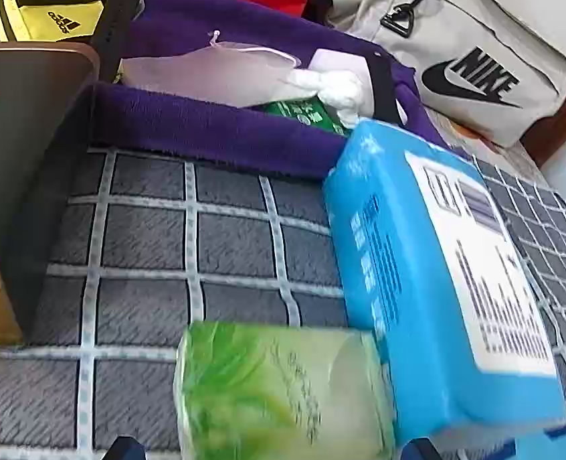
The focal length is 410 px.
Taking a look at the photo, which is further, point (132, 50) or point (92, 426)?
point (132, 50)

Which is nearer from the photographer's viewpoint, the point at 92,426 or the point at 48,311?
the point at 92,426

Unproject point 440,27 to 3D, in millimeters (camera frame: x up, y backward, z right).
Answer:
(222, -374, 160)

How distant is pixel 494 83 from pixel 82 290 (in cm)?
46.1

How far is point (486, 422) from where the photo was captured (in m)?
0.117

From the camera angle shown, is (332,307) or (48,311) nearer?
(48,311)

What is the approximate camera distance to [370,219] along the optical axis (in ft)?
0.606

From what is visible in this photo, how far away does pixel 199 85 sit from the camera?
0.264m

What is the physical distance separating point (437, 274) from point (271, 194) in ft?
0.357

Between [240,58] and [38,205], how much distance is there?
0.675 ft

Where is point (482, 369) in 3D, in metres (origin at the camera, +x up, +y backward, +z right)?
(-0.046, -0.129, 0.072)

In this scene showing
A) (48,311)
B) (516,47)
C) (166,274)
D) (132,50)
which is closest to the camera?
(48,311)

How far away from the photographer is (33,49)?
14.5 centimetres

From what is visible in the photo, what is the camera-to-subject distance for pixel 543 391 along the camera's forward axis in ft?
0.455

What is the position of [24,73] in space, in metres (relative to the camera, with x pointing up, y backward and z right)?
(0.069, -0.132, -0.099)

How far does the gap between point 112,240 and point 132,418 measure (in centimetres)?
7.9

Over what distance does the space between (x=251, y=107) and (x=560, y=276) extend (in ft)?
1.059

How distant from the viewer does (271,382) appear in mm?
130

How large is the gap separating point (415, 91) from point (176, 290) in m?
0.290

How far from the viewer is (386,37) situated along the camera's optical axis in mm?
384

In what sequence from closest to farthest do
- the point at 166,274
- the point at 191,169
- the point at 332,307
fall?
the point at 166,274
the point at 332,307
the point at 191,169

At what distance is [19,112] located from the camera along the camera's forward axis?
0.386 feet

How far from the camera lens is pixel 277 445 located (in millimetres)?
119
